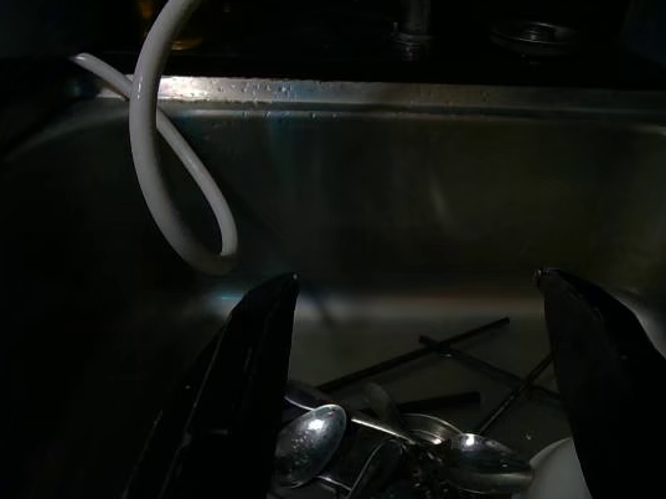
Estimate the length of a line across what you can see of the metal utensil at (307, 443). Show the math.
Actual span ≈ 3.8 cm
Edges: (288, 425), (326, 462)
Span in the image = √((326 - 288)² + (462 - 425)²) = 53 px
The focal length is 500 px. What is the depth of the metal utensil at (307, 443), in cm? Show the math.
Depth = focal length · actual span / span in the image = 500 · 3.8 / 53 = 35.8 cm
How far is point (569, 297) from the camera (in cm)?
9.6
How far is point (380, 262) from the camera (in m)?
0.45
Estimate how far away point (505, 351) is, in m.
0.44
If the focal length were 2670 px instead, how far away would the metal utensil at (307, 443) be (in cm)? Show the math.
Depth = focal length · actual span / span in the image = 2670 · 3.8 / 53 = 191.4 cm
